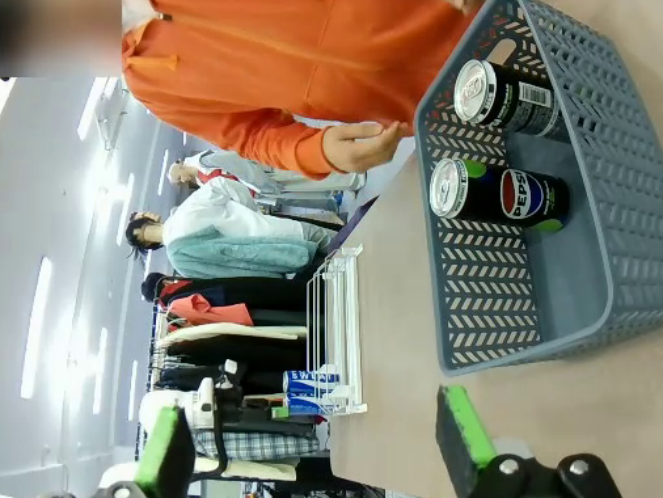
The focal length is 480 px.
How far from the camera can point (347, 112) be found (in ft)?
2.227

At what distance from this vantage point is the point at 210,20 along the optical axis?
549mm

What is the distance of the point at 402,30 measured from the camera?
0.568 m

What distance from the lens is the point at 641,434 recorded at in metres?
0.317

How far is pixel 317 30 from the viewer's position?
56.3 centimetres

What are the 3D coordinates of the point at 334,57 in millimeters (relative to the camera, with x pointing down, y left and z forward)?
(-251, -5, 591)

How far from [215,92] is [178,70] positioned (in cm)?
6.3

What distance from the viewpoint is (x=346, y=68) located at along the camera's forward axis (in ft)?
1.996

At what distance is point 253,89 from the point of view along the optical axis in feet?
2.103

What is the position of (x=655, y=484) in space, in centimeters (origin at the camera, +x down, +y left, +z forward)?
(18.8, -26.2, 28.6)

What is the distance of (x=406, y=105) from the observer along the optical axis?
0.679 m

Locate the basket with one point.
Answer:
(619,260)
